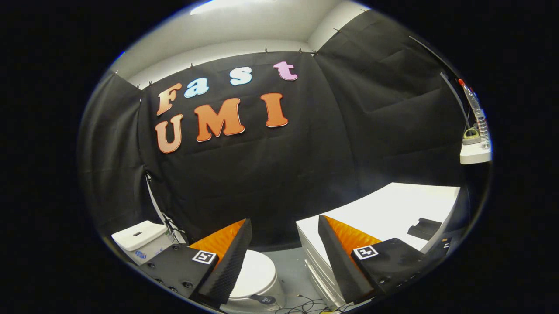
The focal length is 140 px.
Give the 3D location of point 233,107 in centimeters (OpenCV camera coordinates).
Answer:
(-43.1, -51.9, 109.0)

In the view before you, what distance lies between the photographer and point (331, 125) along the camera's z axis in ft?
3.989

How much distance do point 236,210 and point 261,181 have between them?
0.393 metres

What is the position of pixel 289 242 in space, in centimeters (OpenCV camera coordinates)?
(5.8, 96.8, 118.7)

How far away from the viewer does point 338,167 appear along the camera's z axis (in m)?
1.226

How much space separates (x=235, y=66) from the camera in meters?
1.091

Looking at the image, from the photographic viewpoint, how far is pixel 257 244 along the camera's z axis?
3.763 feet

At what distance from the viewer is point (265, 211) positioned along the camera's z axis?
3.759ft

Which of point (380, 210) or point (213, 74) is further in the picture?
point (213, 74)

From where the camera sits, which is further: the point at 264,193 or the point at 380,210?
the point at 264,193

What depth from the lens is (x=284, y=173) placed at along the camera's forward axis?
1160 mm

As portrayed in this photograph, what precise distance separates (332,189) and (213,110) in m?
1.370

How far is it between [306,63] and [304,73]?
0.223m

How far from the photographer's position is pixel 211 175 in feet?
3.525

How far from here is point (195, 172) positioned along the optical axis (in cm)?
105.4

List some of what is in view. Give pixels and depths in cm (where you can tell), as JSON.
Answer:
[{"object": "clear bottle", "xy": [478, 114]}, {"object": "white cabinet", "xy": [393, 209], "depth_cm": 35.4}, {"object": "toilet lid", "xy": [255, 274]}, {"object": "small white shelf", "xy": [474, 152]}, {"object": "toilet tank", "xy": [139, 238]}]

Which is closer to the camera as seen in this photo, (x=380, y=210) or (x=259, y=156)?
(x=380, y=210)

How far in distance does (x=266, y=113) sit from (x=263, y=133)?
8.27 inches
